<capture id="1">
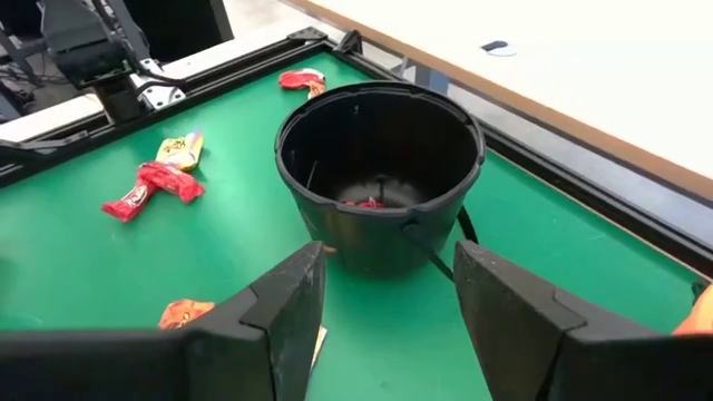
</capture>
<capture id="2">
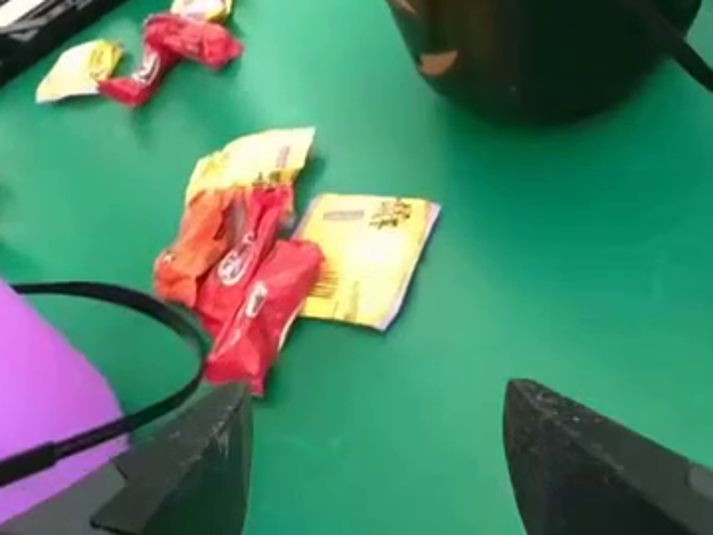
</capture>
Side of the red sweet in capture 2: left.
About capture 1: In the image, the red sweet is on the left.
